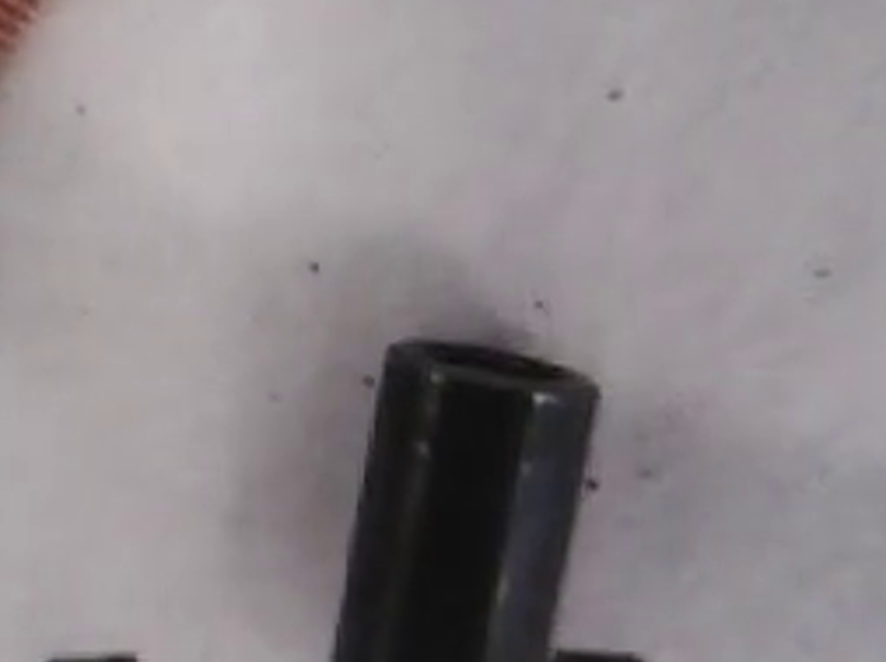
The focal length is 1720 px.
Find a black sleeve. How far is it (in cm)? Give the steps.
Position in the image: (460, 565)
Edges: (352, 548), (562, 586)
Span in pixels = sqrt((562 - 352)**2 + (586 - 548)**2) = 213 px
True span ~ 1.6 cm
Distance from the camera = focal length * true span / span in pixels = 1720 * 1.6 / 213 = 12.9 cm
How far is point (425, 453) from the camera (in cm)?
13.2
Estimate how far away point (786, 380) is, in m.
0.14
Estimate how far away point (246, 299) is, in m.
0.15
